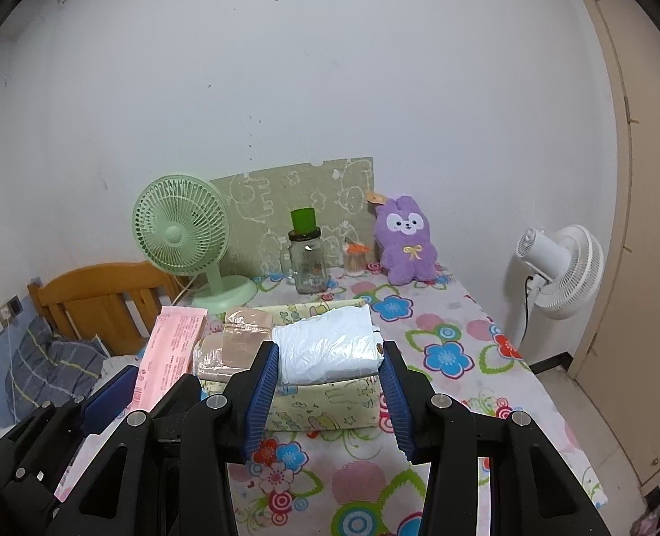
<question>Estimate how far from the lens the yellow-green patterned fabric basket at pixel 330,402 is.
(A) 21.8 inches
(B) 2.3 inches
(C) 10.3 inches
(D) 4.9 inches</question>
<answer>(C) 10.3 inches</answer>
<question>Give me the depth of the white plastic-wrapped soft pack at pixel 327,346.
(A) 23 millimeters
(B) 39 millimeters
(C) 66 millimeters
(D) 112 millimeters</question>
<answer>(D) 112 millimeters</answer>
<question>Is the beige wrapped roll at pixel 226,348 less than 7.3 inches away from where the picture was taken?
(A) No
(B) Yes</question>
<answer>(B) Yes</answer>
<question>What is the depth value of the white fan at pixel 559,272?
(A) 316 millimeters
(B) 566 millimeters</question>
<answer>(B) 566 millimeters</answer>
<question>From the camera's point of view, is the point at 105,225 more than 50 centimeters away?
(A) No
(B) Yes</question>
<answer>(B) Yes</answer>
